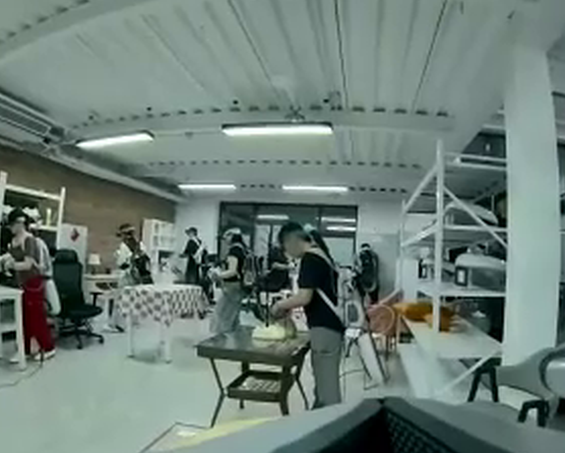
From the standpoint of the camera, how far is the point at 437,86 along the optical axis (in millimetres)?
2583

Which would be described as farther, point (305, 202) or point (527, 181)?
point (305, 202)

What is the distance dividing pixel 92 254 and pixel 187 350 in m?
2.896

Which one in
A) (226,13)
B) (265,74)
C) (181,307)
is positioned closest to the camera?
(226,13)

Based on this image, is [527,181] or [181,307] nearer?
[527,181]

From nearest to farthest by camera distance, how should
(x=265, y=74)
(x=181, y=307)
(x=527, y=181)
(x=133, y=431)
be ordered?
(x=527, y=181) → (x=133, y=431) → (x=265, y=74) → (x=181, y=307)

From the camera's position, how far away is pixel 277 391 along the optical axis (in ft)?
6.146

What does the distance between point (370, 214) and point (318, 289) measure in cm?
362.9

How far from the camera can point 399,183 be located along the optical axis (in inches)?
192.30

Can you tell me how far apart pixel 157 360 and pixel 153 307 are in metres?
0.594

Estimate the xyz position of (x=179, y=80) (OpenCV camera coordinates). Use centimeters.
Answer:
(-110.2, -148.8, 312.9)

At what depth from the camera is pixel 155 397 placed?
2.411 meters

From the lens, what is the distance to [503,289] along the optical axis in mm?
1591

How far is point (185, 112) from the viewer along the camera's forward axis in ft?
12.657

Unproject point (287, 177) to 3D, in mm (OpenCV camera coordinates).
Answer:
(72, -828, 5286)

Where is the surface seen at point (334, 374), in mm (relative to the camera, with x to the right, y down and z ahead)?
(295, 949, 1818)

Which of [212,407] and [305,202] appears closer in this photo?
[212,407]

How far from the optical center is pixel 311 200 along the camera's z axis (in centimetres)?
548.8

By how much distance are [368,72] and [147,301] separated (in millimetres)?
3241

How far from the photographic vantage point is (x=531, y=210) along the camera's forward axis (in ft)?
4.449

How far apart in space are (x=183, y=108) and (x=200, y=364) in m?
2.934

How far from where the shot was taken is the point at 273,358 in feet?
5.443

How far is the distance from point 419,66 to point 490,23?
755mm
